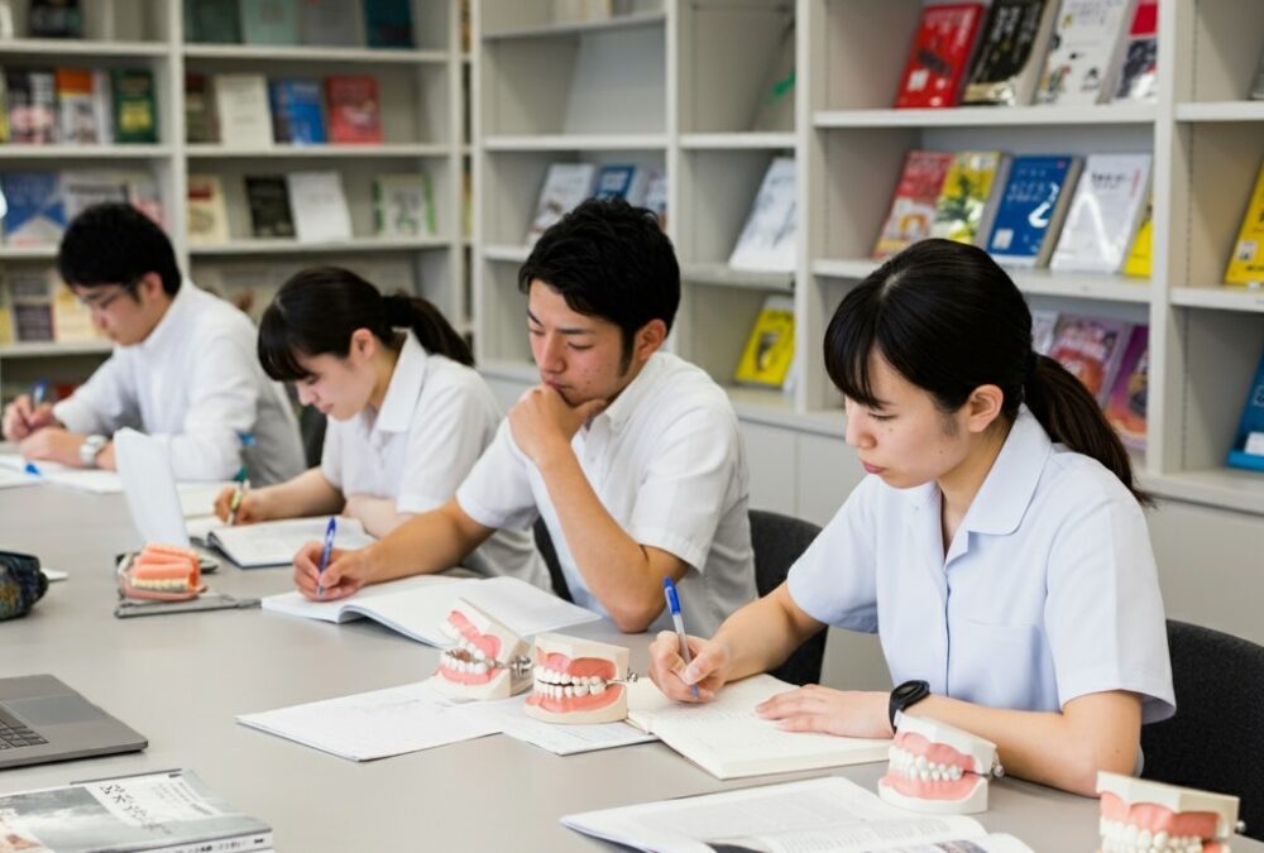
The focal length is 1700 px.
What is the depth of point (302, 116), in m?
5.711
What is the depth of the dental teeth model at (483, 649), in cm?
190.8
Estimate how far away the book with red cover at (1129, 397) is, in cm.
340.8
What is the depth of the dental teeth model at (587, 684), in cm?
180.0
